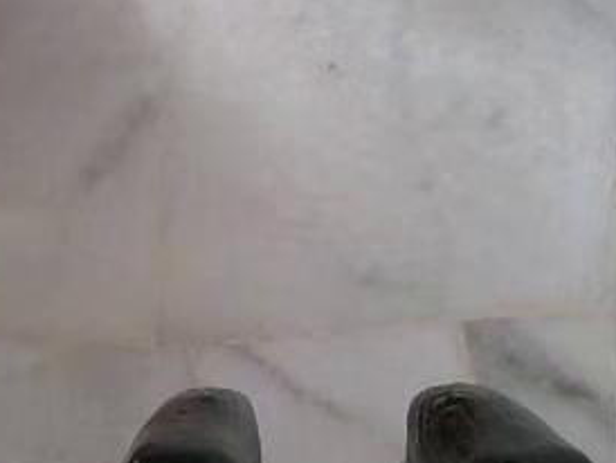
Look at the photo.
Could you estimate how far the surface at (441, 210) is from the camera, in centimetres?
I'd estimate 66.5 centimetres.
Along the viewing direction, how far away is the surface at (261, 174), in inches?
Estimated at 26.8 inches.
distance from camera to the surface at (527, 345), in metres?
Maybe 0.644 metres.
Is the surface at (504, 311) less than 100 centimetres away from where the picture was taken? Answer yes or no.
Yes.
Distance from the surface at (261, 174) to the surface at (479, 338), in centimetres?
About 19.6 centimetres apart.
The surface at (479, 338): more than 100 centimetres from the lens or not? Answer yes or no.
No.
